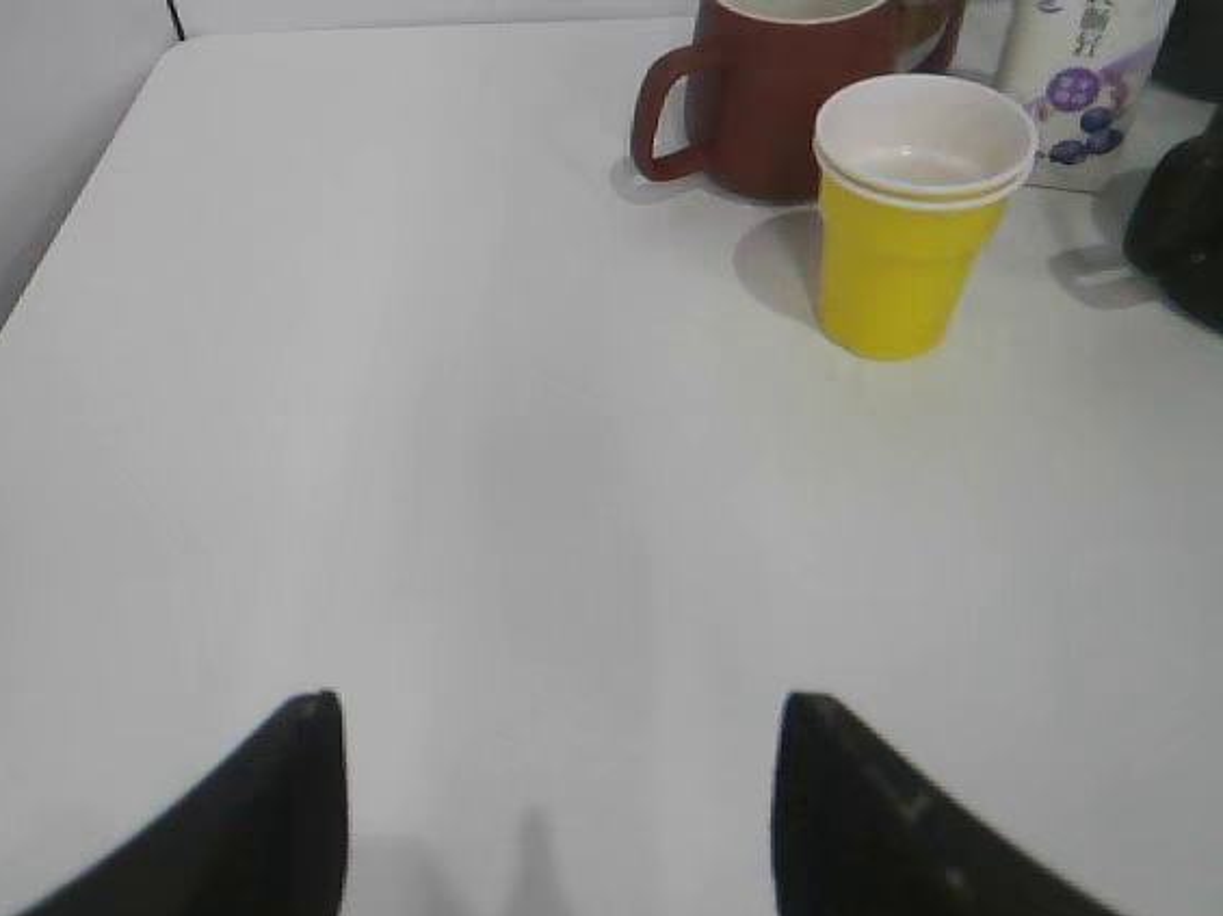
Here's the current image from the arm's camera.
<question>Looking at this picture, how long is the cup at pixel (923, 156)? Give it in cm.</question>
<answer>9.9 centimeters</answer>
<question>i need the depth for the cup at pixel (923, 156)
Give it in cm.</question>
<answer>39.4 centimeters</answer>
